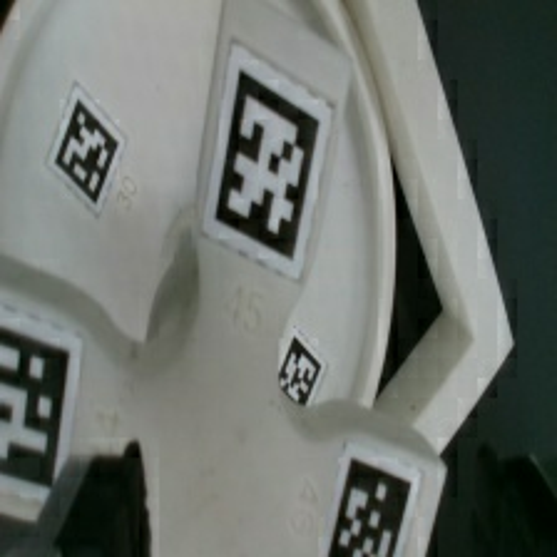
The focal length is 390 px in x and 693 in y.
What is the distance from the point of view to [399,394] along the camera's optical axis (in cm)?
23.2

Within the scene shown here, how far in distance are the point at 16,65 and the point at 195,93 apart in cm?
7.3

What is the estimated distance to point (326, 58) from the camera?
8.9 cm

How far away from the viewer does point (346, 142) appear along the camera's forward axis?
20.9cm

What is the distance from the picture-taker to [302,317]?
218mm

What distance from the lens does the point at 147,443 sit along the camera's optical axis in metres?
0.092

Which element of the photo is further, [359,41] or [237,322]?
[359,41]

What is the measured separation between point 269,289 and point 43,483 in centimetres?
5.8

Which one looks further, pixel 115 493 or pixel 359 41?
pixel 359 41

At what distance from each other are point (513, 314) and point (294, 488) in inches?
8.26

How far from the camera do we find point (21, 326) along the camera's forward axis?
85mm

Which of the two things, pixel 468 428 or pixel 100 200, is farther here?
pixel 468 428

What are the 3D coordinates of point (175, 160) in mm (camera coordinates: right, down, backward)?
(-52, -31, -191)

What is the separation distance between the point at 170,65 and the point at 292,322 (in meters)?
0.097

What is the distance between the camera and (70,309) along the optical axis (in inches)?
3.48

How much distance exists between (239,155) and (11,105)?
13.6 cm

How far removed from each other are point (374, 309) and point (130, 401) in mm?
156

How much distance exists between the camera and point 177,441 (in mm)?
93

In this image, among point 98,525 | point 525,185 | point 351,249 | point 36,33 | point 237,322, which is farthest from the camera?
point 525,185

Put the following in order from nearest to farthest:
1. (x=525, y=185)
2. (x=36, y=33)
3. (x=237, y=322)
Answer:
(x=237, y=322), (x=36, y=33), (x=525, y=185)

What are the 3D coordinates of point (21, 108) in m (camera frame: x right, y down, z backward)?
(-0.114, -0.041, -0.172)

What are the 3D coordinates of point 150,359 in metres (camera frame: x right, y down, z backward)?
(-0.031, 0.011, -0.093)

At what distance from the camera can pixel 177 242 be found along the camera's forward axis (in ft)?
0.621
